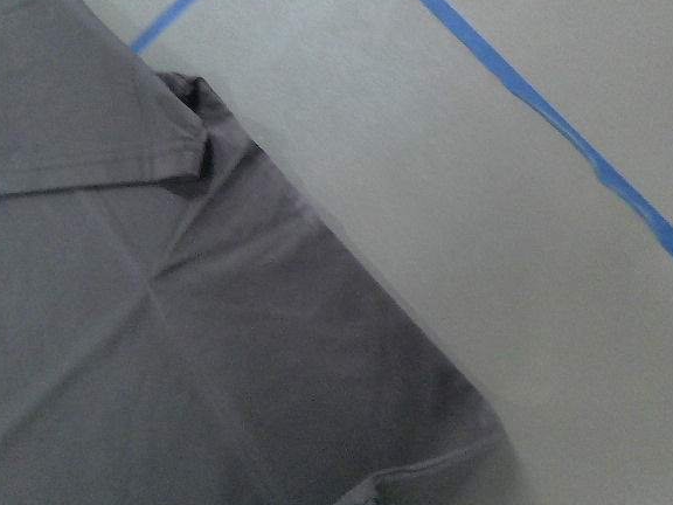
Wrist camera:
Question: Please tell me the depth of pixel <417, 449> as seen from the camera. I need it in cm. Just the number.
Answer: 26.0

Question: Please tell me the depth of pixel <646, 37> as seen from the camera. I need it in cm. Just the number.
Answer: 28.0

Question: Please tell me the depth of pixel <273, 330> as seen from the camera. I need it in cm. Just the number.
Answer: 28.7

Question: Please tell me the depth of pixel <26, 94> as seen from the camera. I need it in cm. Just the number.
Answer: 34.9

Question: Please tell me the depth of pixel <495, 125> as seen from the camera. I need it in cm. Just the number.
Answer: 29.3

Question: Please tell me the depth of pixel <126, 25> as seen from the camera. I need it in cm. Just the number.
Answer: 36.0

